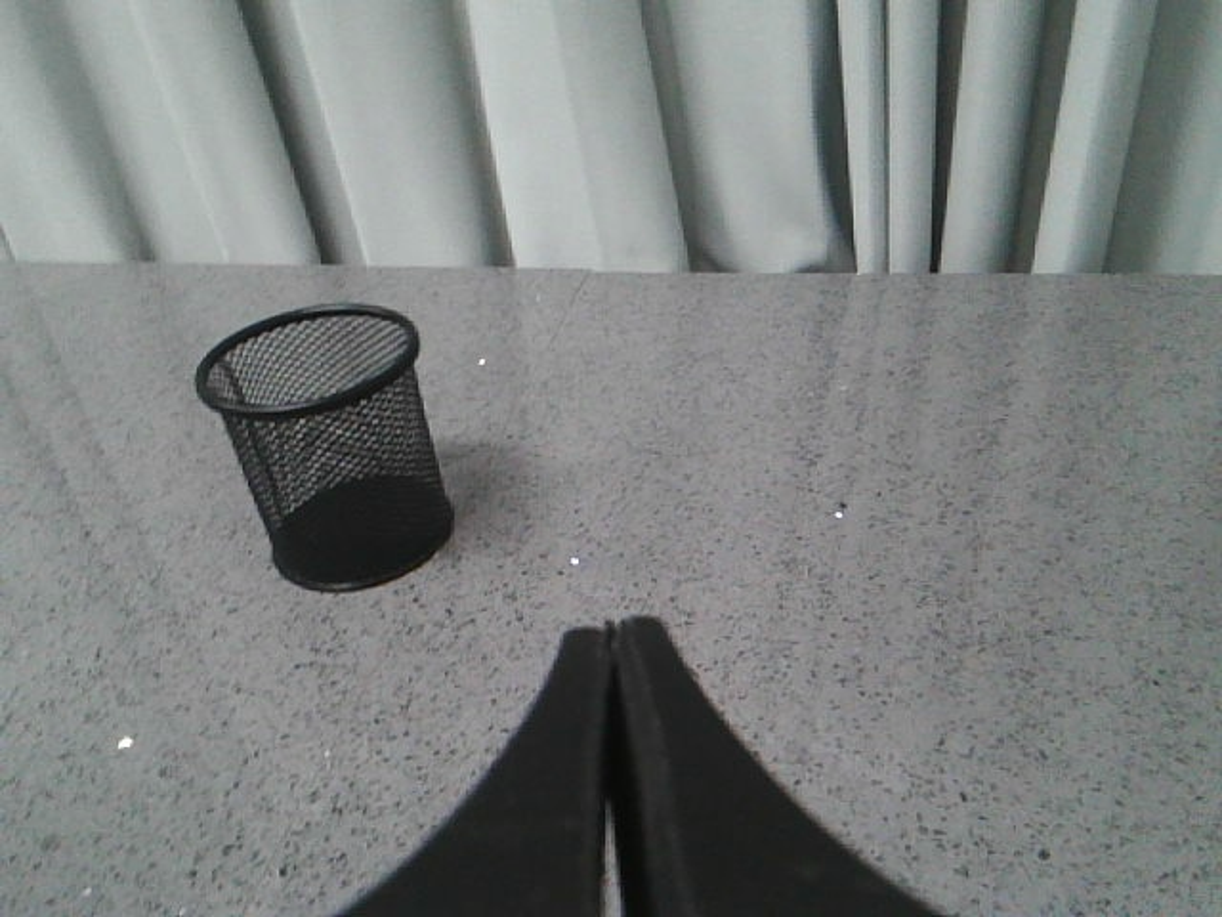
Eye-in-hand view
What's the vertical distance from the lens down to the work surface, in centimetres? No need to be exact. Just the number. 27
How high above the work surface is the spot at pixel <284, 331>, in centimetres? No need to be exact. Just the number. 9
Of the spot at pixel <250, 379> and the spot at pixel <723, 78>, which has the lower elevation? spot at pixel <250, 379>
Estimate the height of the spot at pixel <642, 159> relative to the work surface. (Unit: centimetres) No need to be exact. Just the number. 7
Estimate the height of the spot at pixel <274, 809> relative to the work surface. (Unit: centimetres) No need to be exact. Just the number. 0
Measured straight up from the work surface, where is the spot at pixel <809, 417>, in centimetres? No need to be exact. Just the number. 0
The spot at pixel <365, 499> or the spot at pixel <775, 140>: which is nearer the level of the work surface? spot at pixel <365, 499>
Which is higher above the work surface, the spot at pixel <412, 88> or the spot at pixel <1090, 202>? spot at pixel <412, 88>
